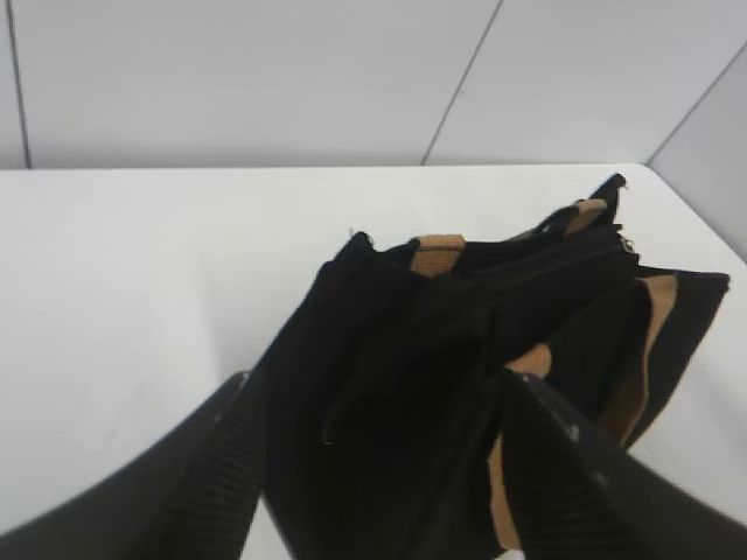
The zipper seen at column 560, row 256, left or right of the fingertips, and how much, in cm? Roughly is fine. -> 9 centimetres right
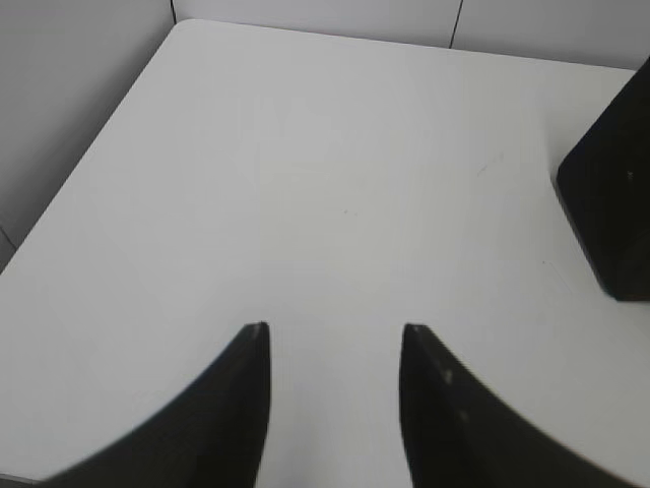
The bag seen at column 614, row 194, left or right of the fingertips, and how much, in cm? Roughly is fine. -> 23 centimetres right
